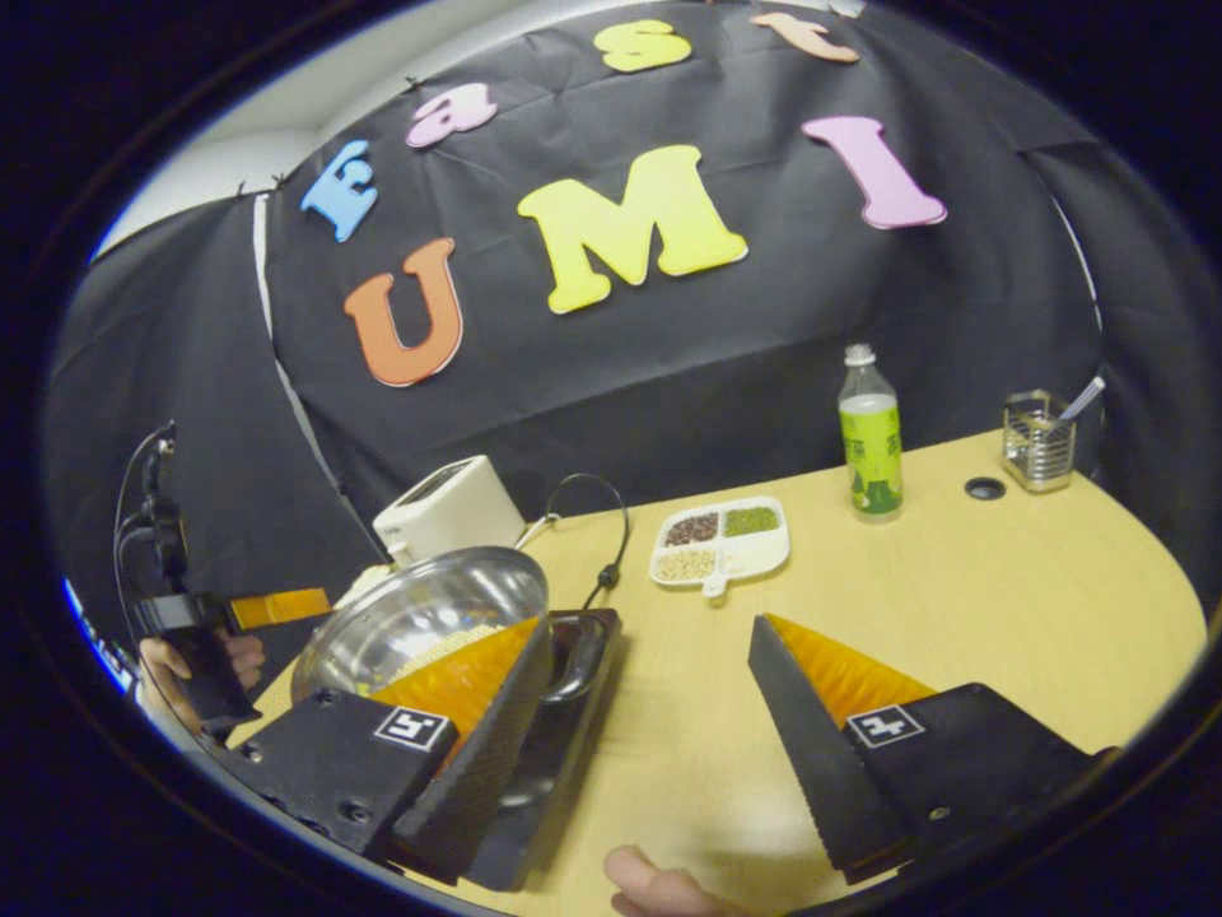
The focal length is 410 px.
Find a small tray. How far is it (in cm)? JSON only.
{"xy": [745, 555], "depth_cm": 43.1}
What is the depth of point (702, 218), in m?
0.567
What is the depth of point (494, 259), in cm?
65.2
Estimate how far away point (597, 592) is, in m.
0.456
